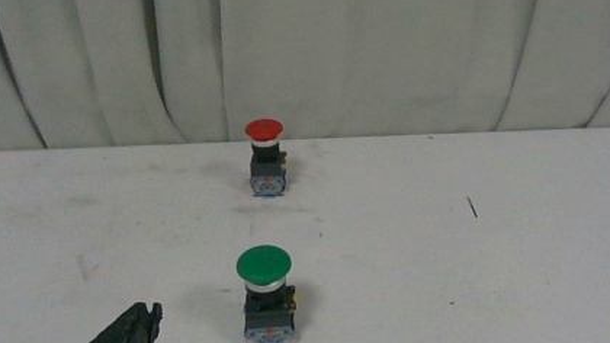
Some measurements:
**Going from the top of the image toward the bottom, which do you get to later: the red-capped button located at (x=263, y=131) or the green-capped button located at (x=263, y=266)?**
The green-capped button

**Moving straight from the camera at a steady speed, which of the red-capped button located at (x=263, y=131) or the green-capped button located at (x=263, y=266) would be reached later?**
The red-capped button

